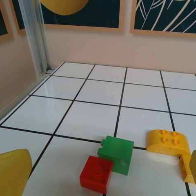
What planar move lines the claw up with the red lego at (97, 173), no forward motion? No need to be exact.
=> Left by 1 cm, down by 9 cm.
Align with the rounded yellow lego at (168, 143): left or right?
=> Right.
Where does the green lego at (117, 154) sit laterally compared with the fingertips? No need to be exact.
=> Right by 1 cm.
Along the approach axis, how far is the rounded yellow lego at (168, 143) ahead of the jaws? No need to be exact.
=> About 11 cm.
